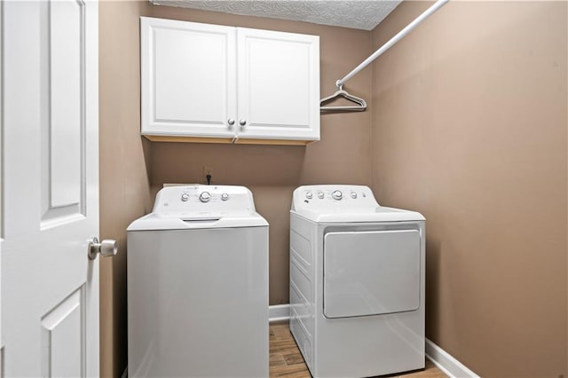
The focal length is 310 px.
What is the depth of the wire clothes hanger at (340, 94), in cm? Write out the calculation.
Endpoints: (320, 104), (367, 103)
Real size ≈ 35.1 cm
Size in pixels = √((367 - 320)² + (104 - 103)²) = 47 px
Depth = focal length × real size / size in pixels = 310 × 35.1 / 47 = 231.5 cm
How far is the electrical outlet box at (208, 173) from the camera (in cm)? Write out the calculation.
Endpoints: (208, 165), (208, 184)
Real size ≈ 13.8 cm
Size in pixels = 184 - 165 = 19 px
Depth = focal length × real size / size in pixels = 310 × 13.8 / 19 = 225.2 cm
